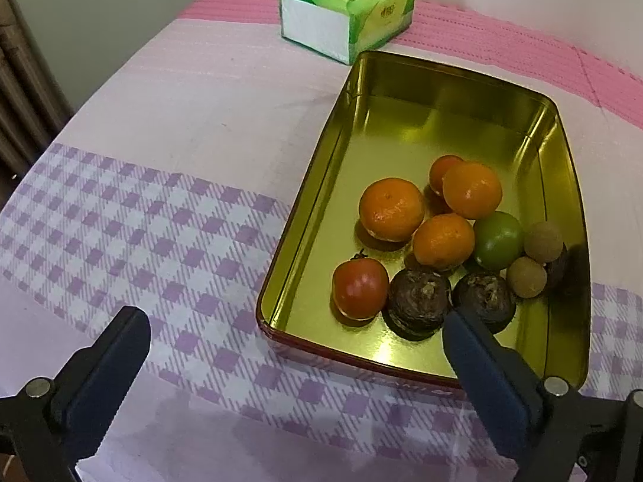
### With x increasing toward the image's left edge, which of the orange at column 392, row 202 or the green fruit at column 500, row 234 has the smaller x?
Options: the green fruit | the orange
the green fruit

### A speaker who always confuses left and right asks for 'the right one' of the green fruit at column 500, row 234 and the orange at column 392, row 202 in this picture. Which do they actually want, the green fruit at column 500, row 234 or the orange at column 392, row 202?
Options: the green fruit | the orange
the orange

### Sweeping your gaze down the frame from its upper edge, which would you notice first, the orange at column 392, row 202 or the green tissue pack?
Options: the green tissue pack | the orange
the green tissue pack

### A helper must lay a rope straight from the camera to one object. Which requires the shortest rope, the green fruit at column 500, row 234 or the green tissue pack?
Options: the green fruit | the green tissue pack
the green fruit

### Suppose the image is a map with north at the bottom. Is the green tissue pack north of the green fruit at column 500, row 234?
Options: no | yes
no

